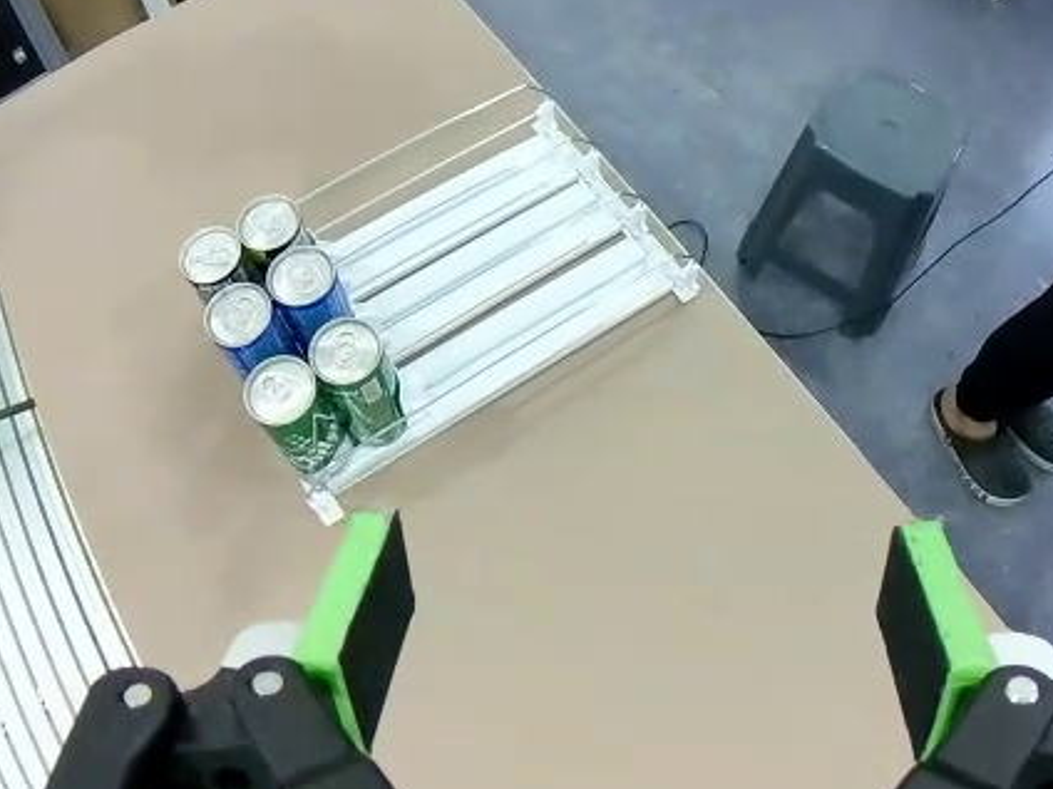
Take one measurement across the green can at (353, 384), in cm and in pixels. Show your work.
Real span ~ 4.8 cm
Endpoints: (329, 396), (390, 367)
Span in the image = sqrt((390 - 329)**2 + (396 - 367)**2) = 68 px
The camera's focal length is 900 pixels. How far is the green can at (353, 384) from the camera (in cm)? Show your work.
Depth = focal length * real span / span in the image = 900 * 4.8 / 68 = 63.5 cm
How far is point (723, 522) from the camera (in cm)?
69.6
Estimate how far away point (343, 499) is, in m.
0.684
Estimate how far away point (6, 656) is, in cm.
69.5
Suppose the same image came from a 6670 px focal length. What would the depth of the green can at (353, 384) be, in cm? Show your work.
Depth = focal length * real span / span in the image = 6670 * 4.8 / 68 = 470.8 cm
